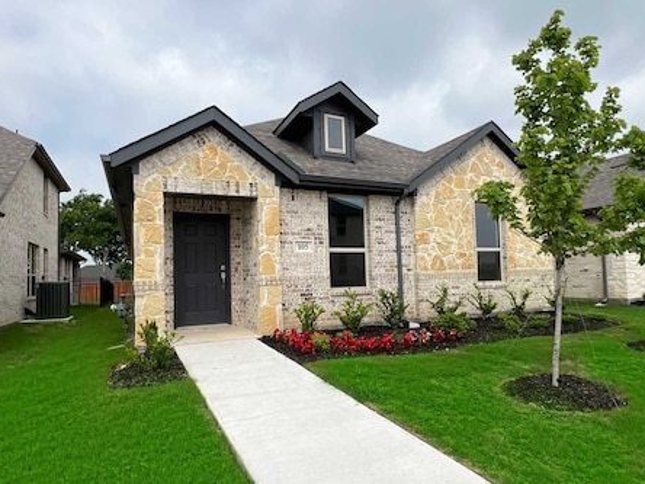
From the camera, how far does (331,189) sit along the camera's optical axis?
9999 mm

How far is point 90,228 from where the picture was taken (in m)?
33.0

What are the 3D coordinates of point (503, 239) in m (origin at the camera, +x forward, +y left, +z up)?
(11.64, -5.11, 0.08)

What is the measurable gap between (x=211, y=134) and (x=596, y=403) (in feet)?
25.8

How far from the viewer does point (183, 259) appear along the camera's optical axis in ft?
31.8

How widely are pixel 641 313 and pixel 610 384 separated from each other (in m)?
8.83

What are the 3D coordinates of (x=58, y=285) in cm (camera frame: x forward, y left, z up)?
(1449, 880, -146)

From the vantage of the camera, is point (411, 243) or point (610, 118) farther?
point (411, 243)

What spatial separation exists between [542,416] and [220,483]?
3.39 meters

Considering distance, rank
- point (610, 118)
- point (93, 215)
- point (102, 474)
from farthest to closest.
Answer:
1. point (93, 215)
2. point (610, 118)
3. point (102, 474)

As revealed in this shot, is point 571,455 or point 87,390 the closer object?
point 571,455

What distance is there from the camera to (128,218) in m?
13.8

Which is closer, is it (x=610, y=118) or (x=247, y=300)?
(x=610, y=118)

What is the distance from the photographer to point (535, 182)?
536 cm

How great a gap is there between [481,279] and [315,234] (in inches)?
194

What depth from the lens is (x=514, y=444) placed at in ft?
12.3

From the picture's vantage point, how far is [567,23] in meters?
5.38

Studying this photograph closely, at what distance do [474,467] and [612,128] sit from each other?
4.42 m

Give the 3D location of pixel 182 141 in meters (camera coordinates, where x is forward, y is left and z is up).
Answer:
(8.42, 2.74, 1.97)

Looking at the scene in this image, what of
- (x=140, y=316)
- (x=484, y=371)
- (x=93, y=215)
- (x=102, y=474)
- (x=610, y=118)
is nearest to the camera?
(x=102, y=474)

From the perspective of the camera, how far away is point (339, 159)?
11209 mm

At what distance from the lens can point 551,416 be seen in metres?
4.44

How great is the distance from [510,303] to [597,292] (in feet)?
21.0
